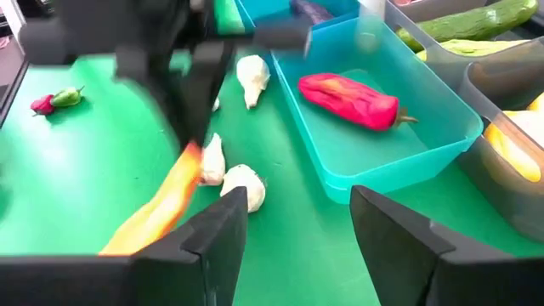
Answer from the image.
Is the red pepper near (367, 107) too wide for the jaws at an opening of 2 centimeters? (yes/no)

Yes

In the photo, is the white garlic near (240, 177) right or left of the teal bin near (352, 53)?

Left

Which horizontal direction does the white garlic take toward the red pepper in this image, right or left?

Right

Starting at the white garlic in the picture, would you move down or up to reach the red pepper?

Up

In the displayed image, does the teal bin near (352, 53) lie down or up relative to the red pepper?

Up

